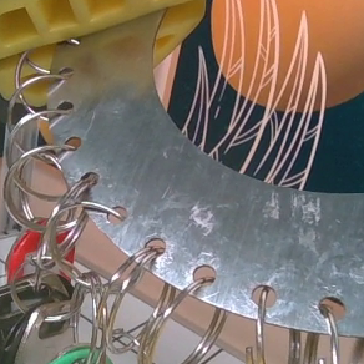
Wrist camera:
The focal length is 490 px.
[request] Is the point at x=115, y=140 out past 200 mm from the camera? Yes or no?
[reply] No.
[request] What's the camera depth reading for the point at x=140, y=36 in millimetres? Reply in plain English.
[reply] About 126 mm from the camera.
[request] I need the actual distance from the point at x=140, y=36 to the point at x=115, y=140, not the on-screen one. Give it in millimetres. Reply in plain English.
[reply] Estimated: 31 mm.
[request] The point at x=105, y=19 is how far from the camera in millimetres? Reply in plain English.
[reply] I'd estimate 126 mm.
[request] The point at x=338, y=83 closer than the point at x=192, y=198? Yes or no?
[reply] No.
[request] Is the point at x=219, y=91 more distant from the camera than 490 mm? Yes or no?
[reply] Yes.
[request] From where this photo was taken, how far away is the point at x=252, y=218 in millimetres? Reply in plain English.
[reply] Looks like 99 mm.
